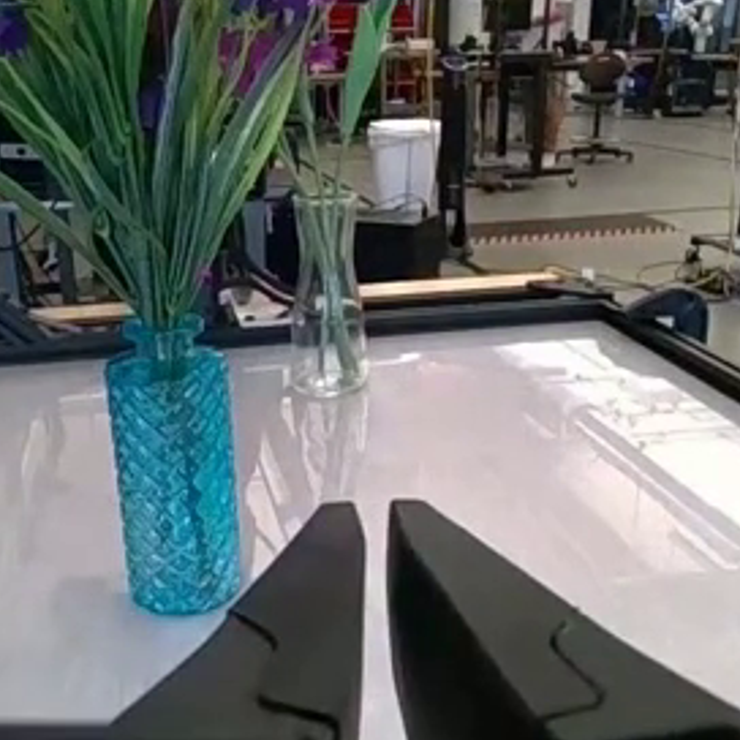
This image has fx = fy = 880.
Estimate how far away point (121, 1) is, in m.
0.311
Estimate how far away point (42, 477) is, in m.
0.535
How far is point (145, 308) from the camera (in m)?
0.361
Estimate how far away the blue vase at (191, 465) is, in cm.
39.4
